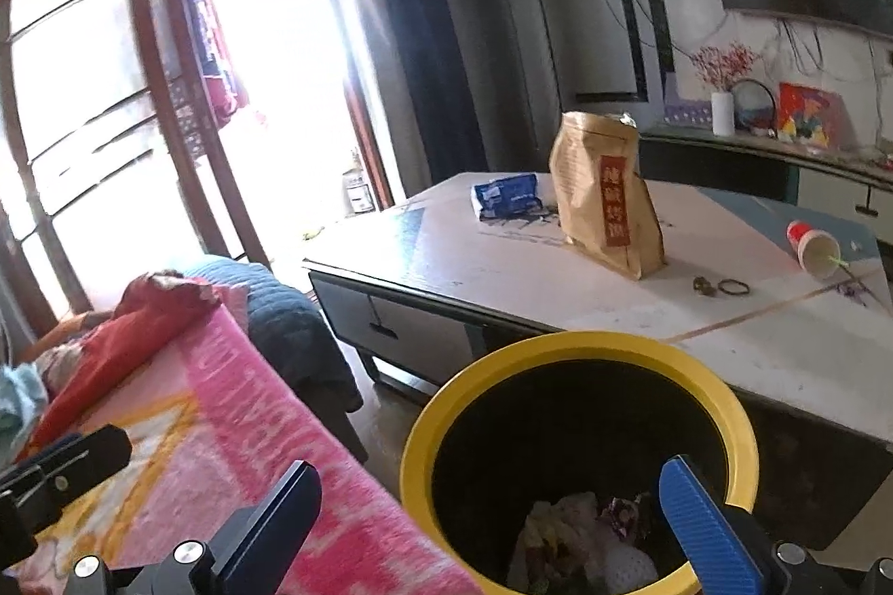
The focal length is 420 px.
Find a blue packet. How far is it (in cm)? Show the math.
Location: (513, 195)
Edge pixels: (476, 204), (536, 191)
Apparent size = sqrt((536 - 476)**2 + (204 - 191)**2) = 61 px
Real size ~ 14.4 cm
Depth = focal length * real size / apparent size = 420 * 14.4 / 61 = 99.1 cm
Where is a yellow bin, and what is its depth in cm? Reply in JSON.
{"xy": [566, 412], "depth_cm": 42.3}
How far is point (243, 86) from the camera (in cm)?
165.7
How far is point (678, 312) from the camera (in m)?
0.530
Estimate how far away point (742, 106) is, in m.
1.395
